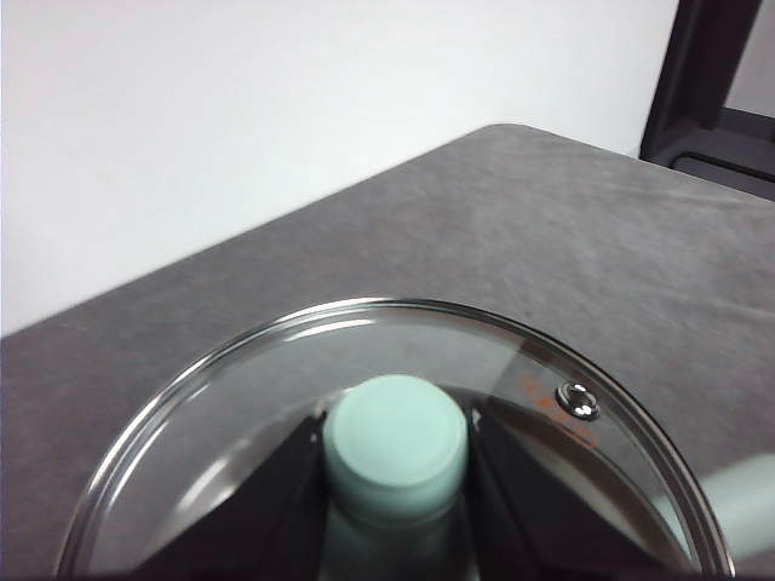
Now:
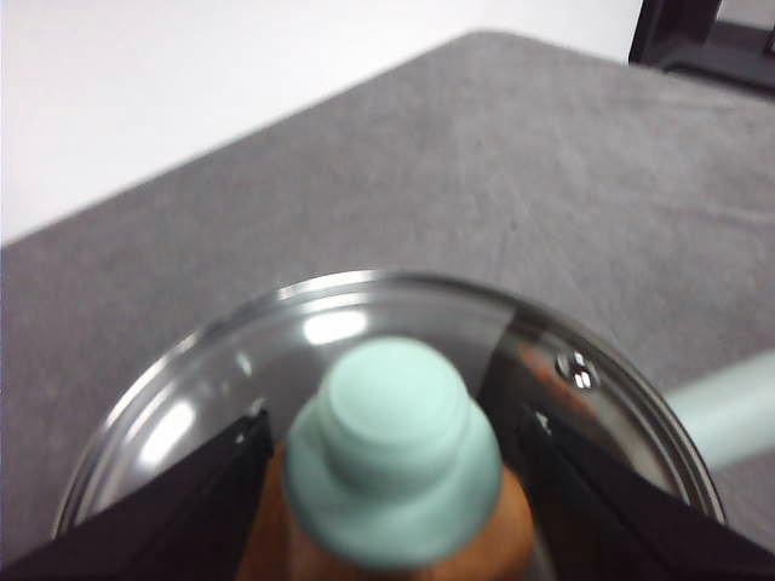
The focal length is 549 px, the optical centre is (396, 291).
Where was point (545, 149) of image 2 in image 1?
[559, 240]
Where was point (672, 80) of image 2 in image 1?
[682, 175]
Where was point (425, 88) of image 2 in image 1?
[446, 178]
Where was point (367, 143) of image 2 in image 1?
[391, 228]
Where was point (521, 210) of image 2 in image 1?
[535, 298]
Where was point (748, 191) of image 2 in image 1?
[755, 289]
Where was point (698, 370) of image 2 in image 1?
[707, 468]
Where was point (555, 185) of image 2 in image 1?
[568, 276]
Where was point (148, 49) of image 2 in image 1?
[197, 142]
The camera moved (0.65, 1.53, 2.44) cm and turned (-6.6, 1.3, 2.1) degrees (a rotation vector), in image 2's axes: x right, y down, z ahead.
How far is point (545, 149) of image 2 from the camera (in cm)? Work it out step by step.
Match in image 1: (559, 240)
Lens distortion: small
With the camera's turn undone = (559, 240) rotated by (6.6, -1.3, -2.1) degrees = (545, 170)
Shift in y = 170 - 149 = 21 px
Pixels from centre = 170 - 291 = -121 px
Depth = (focal length · move down - pixels from centre · move ahead) / shift = (549 · 1.53 - (-121) · 2.44) / 21 = (839.97 - (-295.24)) / 21 = 1135.21 / 21 = 54.1 cm
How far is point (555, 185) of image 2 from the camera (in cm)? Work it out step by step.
Match in image 1: (568, 276)
Lens distortion: small
With the camera's turn undone = (568, 276) rotated by (6.6, -1.3, -2.1) degrees = (554, 206)
Shift in y = 206 - 185 = 21 px
Pixels from centre = 206 - 291 = -85 px
Depth = (focal length · move down - pixels from centre · move ahead) / shift = (549 · 1.53 - (-85) · 2.44) / 21 = (839.97 - (-207.4)) / 21 = 1047.37 / 21 = 49.9 cm
